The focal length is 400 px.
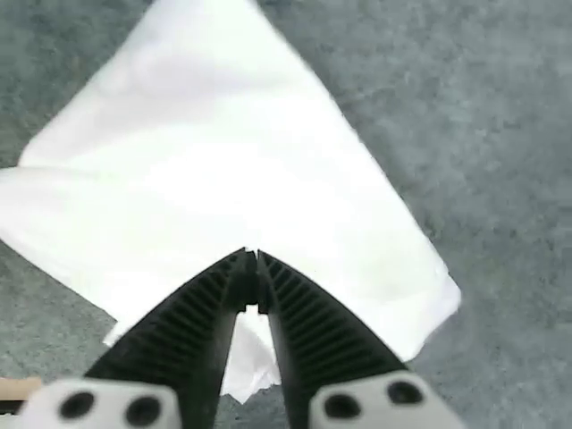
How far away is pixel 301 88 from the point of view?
171 mm

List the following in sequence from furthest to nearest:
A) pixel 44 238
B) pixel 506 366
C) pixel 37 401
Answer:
pixel 506 366
pixel 44 238
pixel 37 401

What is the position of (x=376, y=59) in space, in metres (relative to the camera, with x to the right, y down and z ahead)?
(0.038, -0.060, 0.165)

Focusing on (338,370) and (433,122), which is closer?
(338,370)

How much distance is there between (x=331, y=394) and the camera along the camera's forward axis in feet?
0.247

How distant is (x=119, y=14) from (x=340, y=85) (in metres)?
0.093

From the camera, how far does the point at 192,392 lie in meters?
0.080

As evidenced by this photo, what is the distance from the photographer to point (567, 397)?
0.824 ft

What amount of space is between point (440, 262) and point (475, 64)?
0.095 m

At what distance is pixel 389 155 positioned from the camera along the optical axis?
18.3 centimetres

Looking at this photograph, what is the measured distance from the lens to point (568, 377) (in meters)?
0.243

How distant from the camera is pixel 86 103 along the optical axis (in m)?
0.174

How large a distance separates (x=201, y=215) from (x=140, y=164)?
0.037m

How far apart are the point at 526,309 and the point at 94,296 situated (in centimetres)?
23.0

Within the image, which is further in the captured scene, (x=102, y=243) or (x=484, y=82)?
(x=102, y=243)

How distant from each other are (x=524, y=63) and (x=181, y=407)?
17.7 cm

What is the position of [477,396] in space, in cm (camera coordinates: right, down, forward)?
(11.9, 11.5, 24.8)

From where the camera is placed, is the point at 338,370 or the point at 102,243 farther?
the point at 102,243

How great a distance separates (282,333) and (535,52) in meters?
0.154

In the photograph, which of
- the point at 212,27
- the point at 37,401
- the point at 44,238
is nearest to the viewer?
the point at 37,401

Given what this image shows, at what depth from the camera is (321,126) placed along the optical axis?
17.7cm

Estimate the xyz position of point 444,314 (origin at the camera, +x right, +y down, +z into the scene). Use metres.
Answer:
(0.088, 0.057, 0.220)

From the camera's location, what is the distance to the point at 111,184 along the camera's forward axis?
190mm
